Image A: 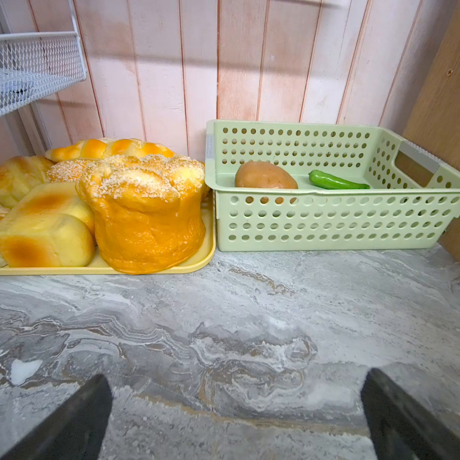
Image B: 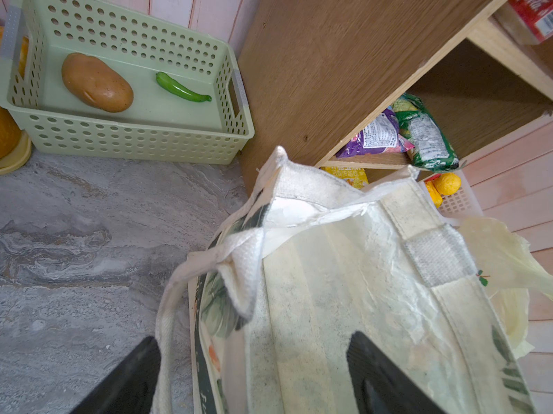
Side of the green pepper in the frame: left.
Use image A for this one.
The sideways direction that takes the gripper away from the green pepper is left.
